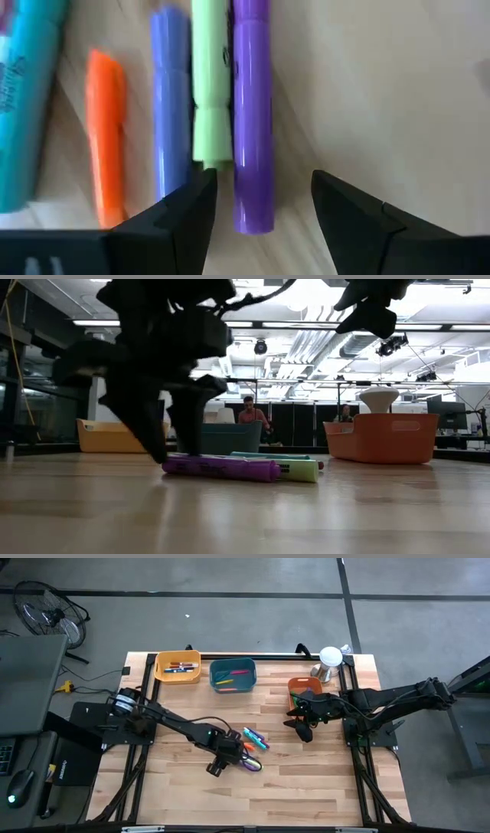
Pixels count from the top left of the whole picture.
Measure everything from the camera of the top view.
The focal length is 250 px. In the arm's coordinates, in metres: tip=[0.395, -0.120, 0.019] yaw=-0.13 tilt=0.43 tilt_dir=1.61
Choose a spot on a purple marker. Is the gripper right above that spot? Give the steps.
Purple marker: pixel (251, 115)
Spot straight below the gripper: (269, 182)
Gap right in the image ≈ -0.007 m
Gap up in the image ≈ 0.029 m
Image right, in the arm's axes = (cos(yaw), sin(yaw)) = (cos(-0.13), sin(-0.13)) = (0.992, -0.130)
Image up, in the arm's axes = (-sin(yaw), cos(yaw)) = (0.130, 0.992)
Move = gap right × image right + gap up × image up = -0.007 × (0.992, -0.130) + 0.029 × (0.130, 0.992) = (-0.003, 0.030) m
Target = tip + move = (0.395, -0.120) + (-0.003, 0.030) = (0.392, -0.090) m
Length of the move = √((-0.003)² + 0.030²) = 0.030 m
Lined up (within 0.02 m)? 0.030 ≥ 0.02, so no
